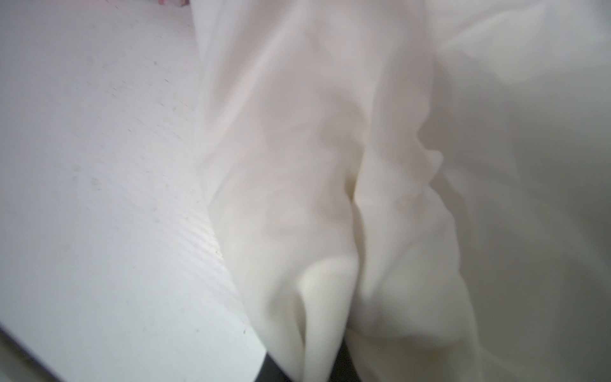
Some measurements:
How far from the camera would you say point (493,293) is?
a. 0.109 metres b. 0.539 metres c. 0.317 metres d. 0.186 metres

a

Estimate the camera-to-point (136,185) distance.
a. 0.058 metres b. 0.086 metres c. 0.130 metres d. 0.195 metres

c

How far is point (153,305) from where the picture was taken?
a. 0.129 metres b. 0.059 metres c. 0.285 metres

a

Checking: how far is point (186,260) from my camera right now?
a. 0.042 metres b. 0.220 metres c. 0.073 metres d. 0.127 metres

d

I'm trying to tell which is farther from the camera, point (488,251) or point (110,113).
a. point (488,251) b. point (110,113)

b

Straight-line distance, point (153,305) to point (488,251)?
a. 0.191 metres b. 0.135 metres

a

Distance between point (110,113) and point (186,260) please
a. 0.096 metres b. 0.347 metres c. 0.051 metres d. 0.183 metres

a

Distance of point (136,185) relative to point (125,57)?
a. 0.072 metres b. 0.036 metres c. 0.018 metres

a

